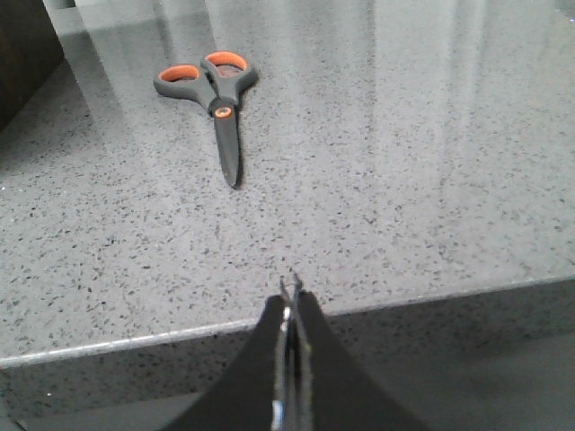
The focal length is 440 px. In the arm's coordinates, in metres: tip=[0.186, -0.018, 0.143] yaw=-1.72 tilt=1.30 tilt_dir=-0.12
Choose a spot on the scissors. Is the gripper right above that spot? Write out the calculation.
Scissors: at (216, 90)
Where the gripper would land: (309, 399)
Offset right in the image: about -0.053 m
Offset up in the image: about 0.238 m
Image right, in the arm's axes = (cos(yaw), sin(yaw)) = (cos(-1.72), sin(-1.72)) = (-0.149, -0.989)
Image up, in the arm's axes = (-sin(yaw), cos(yaw)) = (0.989, -0.149)
Move = offset right * image right + offset up * image up = -0.053 * (-0.149, -0.989) + 0.238 * (0.989, -0.149) = (0.243, 0.017) m
New position = tip + move = (0.186, -0.018) + (0.243, 0.017) = (0.429, -0.001) m
Distance to move = sqrt(0.243^2 + 0.017^2) = 0.244 m
Lined up (within 0.02 m)? 0.244 >= 0.02, so no
